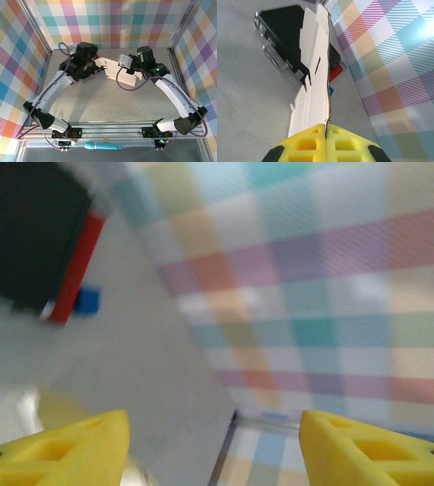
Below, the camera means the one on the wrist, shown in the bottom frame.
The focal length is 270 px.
> What up/down adjustment of the end effector, in its own frame, centers it on the black case at pixel (37, 236)?
Up 2.9cm
> How far do the fingertips need to slide left or right to match up with the black case at pixel (37, 236)?
Left 21.3cm
> I need the approach-axis distance from the fingertips to the black case at pixel (37, 236).
26.7cm
